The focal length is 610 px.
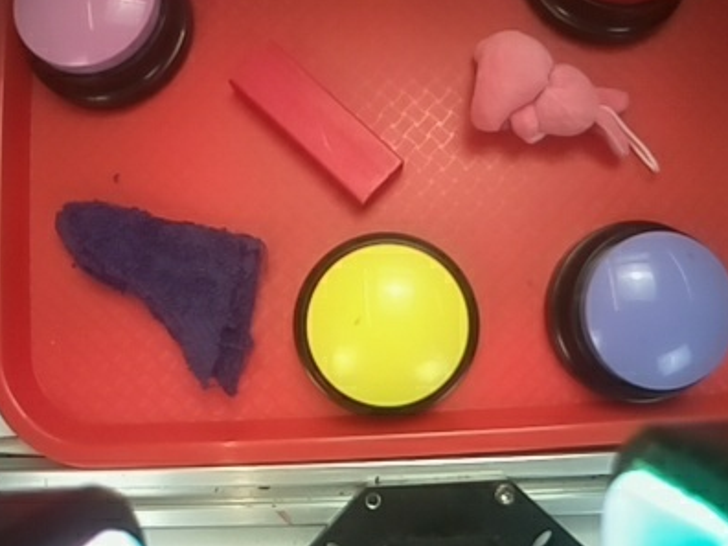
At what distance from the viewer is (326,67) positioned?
0.32 metres

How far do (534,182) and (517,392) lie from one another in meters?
0.11

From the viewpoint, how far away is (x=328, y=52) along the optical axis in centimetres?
32.2

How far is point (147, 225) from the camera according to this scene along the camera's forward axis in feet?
1.02

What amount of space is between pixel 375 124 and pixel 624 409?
0.622 feet

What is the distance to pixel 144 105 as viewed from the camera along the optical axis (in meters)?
0.33

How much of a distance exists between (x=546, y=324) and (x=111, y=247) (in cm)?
22.5

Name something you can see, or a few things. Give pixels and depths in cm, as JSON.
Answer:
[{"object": "small pink plush toy", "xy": [539, 92], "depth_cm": 27.9}, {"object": "yellow-topped button", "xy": [386, 322], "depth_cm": 27.7}, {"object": "red tray", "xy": [379, 421], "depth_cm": 29.7}, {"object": "red rectangular block", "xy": [313, 122], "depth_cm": 30.9}, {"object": "lavender-blue button", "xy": [649, 307], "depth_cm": 27.0}, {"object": "dark purple cloth", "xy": [175, 284], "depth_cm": 30.8}]

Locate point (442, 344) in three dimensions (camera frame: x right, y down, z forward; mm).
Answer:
(36, 33, 276)

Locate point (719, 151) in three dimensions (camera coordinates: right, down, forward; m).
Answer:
(0.185, -0.064, 0.307)

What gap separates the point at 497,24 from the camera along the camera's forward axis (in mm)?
318

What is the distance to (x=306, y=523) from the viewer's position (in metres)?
0.30

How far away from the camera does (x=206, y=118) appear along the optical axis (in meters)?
0.32

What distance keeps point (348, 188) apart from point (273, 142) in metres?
0.05

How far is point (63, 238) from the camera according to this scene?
31.7 cm
